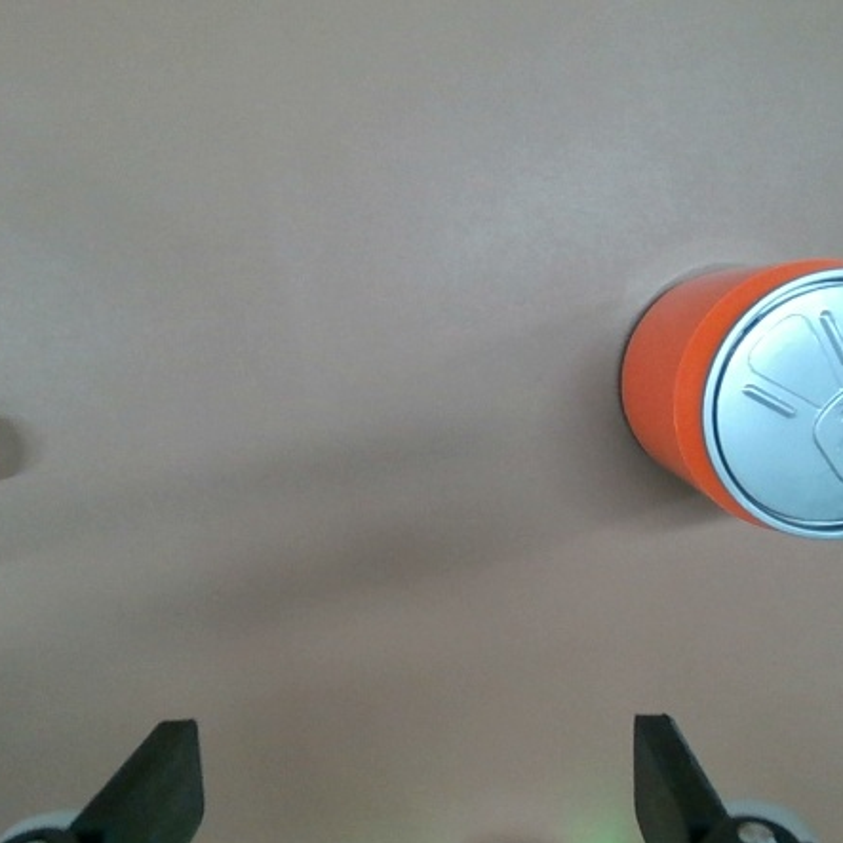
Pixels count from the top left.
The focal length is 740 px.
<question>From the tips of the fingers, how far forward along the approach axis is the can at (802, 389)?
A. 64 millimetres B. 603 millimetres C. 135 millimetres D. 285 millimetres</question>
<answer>D. 285 millimetres</answer>
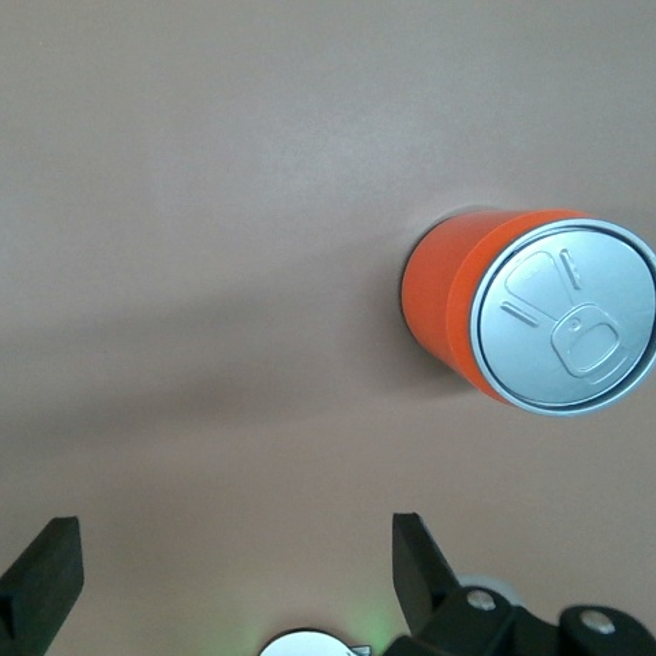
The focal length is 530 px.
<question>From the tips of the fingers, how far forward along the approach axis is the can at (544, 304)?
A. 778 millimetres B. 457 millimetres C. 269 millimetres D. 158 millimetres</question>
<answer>C. 269 millimetres</answer>
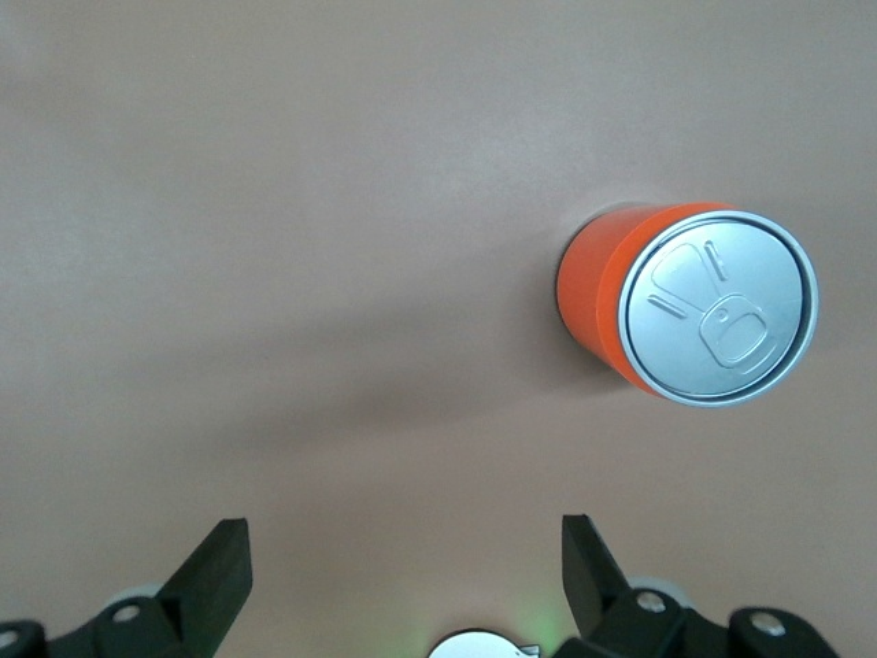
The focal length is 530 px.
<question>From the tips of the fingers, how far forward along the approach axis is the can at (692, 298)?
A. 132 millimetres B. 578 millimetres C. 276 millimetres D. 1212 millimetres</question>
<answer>C. 276 millimetres</answer>
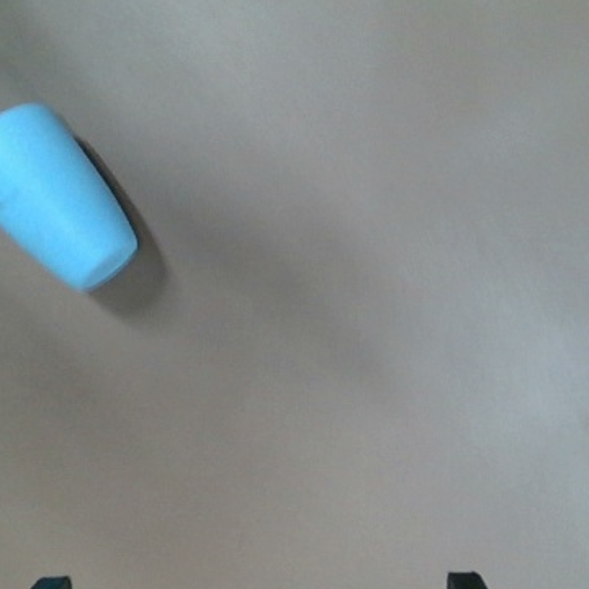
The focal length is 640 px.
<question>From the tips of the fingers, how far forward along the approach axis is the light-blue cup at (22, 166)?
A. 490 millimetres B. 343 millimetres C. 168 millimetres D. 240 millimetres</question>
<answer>D. 240 millimetres</answer>
